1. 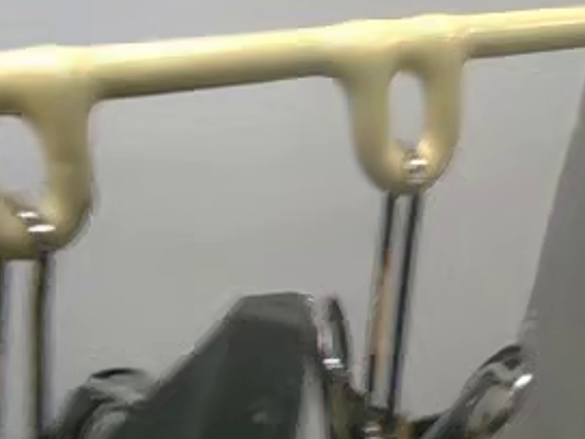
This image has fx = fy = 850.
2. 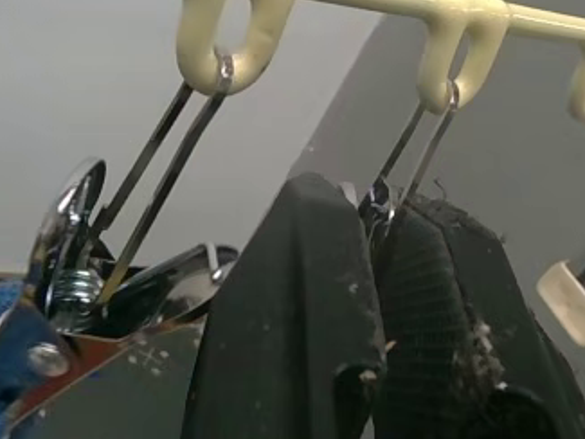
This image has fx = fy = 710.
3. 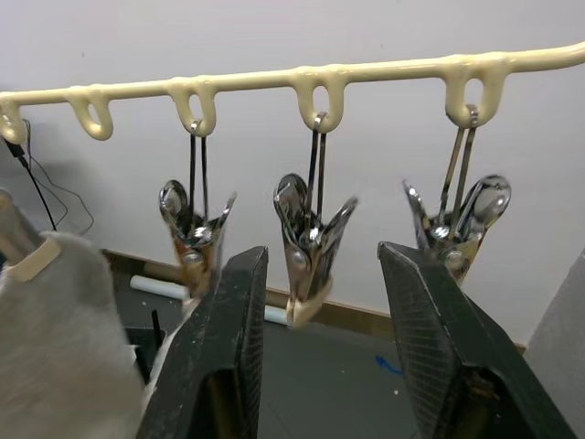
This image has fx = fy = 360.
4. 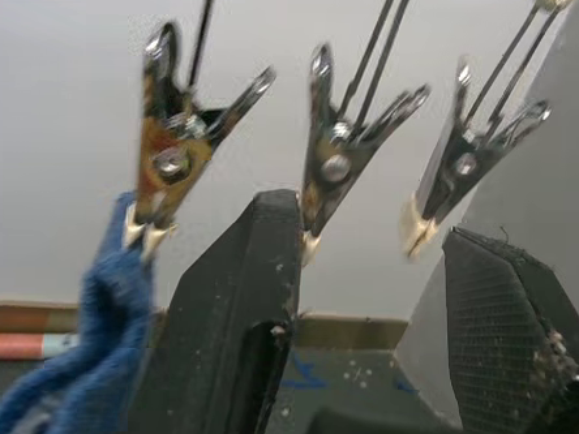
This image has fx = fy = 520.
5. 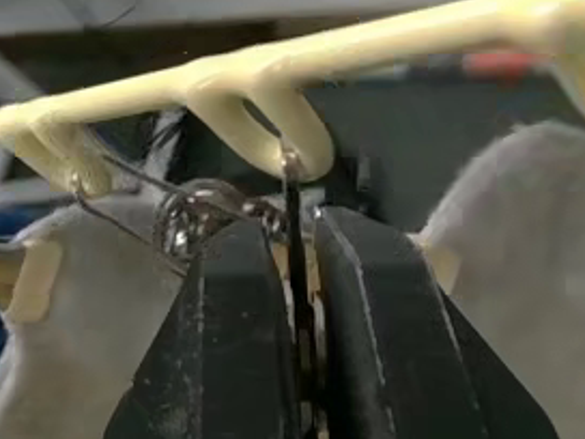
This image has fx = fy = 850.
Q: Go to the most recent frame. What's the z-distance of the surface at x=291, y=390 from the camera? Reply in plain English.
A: The picture puts the surface at x=291, y=390 at a depth of 7 cm.
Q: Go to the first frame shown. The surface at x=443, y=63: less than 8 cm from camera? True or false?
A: false
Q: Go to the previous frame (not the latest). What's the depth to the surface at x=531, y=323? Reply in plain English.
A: The z-distance from the camera to the surface at x=531, y=323 is 7 cm.
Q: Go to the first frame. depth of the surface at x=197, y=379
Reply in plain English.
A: The camera is separated from the surface at x=197, y=379 by 8 cm.
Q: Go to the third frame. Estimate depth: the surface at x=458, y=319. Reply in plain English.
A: The z-distance from the camera to the surface at x=458, y=319 is 7 cm.
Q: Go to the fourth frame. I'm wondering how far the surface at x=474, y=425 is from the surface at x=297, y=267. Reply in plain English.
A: The surface at x=297, y=267 and the surface at x=474, y=425 are 4 cm apart.
